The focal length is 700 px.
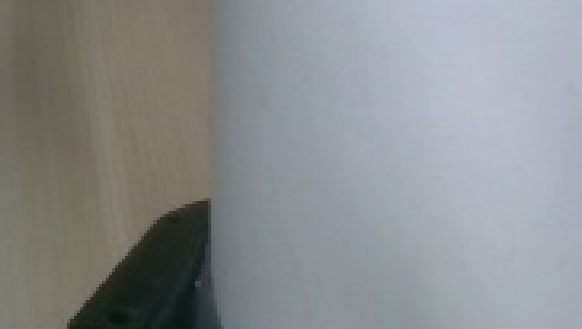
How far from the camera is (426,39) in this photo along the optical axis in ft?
0.199

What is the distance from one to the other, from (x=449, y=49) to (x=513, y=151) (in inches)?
0.42

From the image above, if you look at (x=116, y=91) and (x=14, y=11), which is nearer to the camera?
(x=116, y=91)

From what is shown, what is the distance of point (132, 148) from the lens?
8.27 inches

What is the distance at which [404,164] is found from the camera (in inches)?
2.31

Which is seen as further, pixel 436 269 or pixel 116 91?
pixel 116 91

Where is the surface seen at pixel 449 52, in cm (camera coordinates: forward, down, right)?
(6.0, -1.0, 1.4)

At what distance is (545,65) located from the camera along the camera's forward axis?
0.196 ft

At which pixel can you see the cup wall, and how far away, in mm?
(468, 212), 57 mm

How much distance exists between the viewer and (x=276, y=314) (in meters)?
0.063

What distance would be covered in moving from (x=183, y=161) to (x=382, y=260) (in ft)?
0.502

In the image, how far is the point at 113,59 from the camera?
23.3 centimetres

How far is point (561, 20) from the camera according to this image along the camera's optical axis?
6.1 centimetres

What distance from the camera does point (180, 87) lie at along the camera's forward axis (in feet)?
0.735

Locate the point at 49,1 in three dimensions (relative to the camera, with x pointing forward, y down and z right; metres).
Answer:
(0.253, -0.056, -0.081)

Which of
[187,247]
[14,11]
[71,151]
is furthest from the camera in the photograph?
[14,11]
